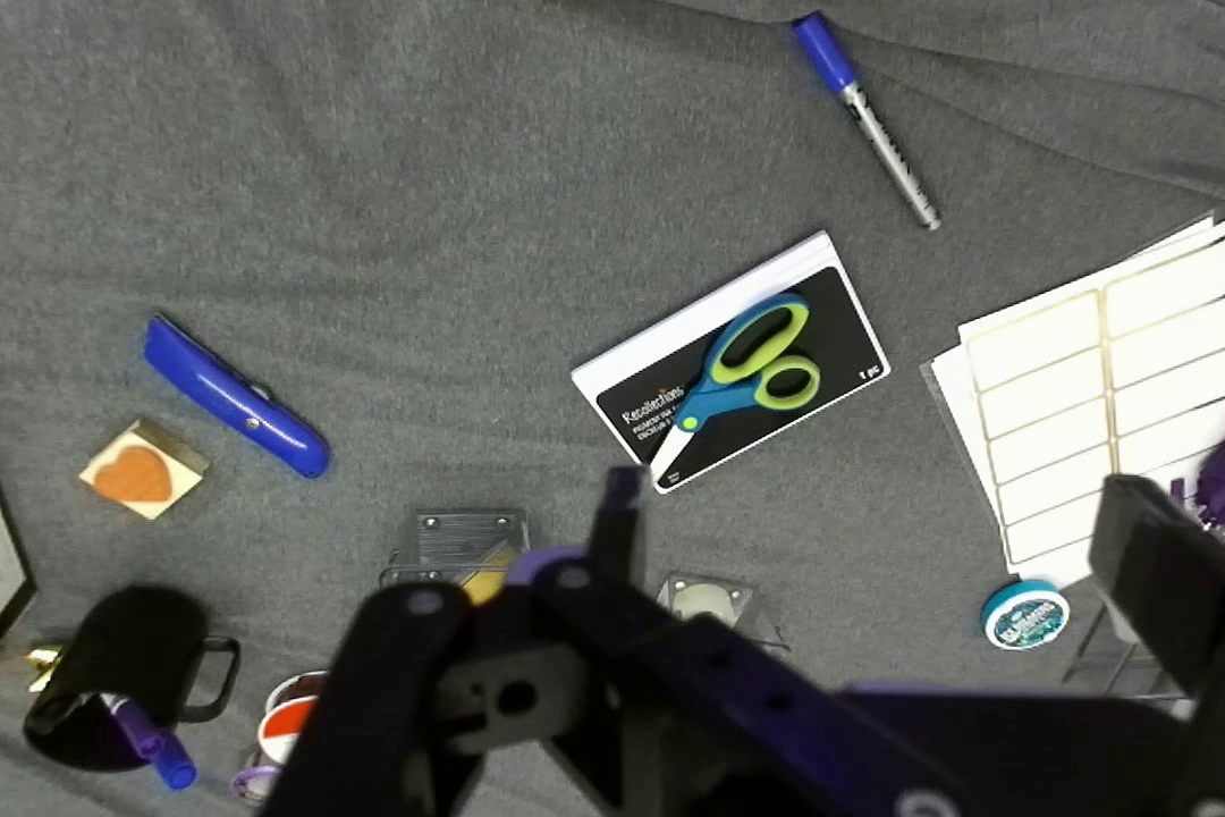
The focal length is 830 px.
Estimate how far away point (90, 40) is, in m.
0.436
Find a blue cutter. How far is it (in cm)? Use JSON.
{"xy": [236, 398], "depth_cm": 54.7}
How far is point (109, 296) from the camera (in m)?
0.509
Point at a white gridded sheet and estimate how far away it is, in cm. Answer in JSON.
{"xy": [1049, 386], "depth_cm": 65.7}
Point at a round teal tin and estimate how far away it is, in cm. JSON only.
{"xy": [1025, 616], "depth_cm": 78.5}
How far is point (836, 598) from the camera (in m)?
0.755
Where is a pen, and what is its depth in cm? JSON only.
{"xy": [870, 124], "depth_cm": 50.7}
